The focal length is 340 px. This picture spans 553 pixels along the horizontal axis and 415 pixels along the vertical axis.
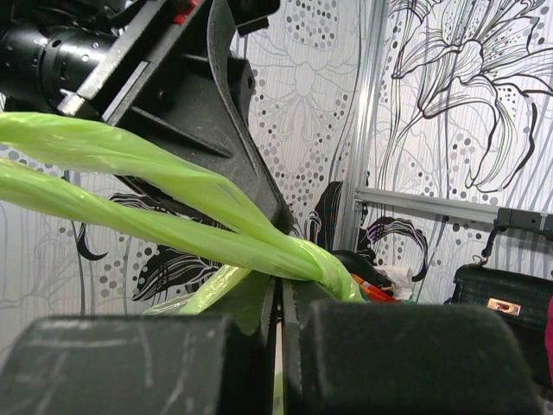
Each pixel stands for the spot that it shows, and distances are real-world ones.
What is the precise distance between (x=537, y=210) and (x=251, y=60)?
23.69 inches

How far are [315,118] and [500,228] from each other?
0.464 m

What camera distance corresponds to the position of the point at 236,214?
11.2 centimetres

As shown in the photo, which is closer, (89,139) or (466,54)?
(89,139)

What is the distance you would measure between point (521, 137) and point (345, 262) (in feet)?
1.284

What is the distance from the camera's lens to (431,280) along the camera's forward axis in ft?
2.303

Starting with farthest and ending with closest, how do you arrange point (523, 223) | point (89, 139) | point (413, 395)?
1. point (523, 223)
2. point (89, 139)
3. point (413, 395)

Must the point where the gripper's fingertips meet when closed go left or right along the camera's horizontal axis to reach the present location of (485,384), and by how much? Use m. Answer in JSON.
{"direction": "right", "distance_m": 0.018}

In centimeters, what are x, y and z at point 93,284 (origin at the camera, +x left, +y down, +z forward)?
(35.7, 13.9, 64.5)

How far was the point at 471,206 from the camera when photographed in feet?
2.011

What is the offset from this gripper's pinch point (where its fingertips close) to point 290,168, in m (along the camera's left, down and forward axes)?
(-0.031, -0.125, 0.662)

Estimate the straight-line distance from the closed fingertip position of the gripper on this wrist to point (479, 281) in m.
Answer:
0.521

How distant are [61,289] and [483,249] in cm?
78.5

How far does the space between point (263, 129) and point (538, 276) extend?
57.5 centimetres

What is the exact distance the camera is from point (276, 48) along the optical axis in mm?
733

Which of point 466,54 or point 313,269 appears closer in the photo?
point 313,269

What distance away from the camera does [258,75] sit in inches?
28.54

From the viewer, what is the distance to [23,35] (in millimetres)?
149

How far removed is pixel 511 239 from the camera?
54.3 centimetres

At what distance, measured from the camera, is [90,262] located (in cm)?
63.6

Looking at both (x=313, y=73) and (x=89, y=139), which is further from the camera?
(x=313, y=73)

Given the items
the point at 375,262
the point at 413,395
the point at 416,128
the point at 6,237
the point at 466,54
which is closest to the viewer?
the point at 413,395

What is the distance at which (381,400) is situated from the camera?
28 millimetres

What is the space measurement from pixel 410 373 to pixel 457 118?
74.2cm

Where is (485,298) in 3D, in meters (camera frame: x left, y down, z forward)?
(-0.328, 0.136, 0.524)

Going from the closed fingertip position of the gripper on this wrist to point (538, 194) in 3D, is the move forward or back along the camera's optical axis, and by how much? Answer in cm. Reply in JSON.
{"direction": "forward", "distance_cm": 38.5}

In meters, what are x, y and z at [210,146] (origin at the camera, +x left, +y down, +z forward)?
(0.029, -0.028, 0.144)
